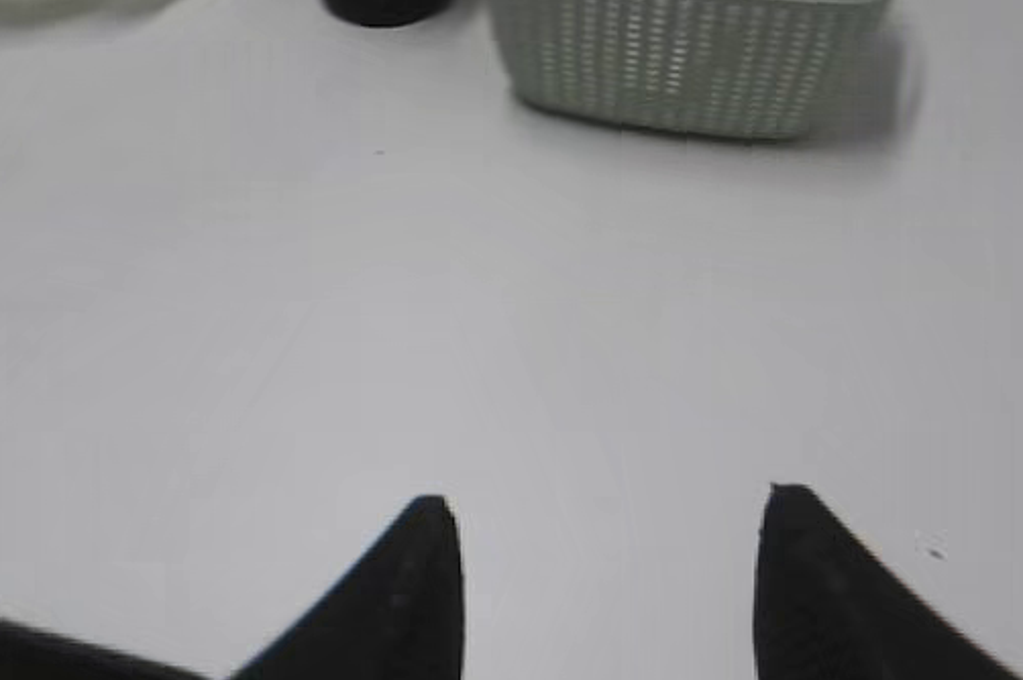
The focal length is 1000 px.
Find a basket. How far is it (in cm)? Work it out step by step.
Position in the image: (724, 23)
Edge pixels: (494, 24), (877, 24)
Size in pixels = 877 - 494 = 383 px
True size ~ 18.4 cm
Distance = focal length * true size / size in pixels = 1000 * 18.4 / 383 = 48.0 cm
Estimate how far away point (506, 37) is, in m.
0.503
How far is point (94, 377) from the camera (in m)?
0.413
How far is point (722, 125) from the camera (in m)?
0.513
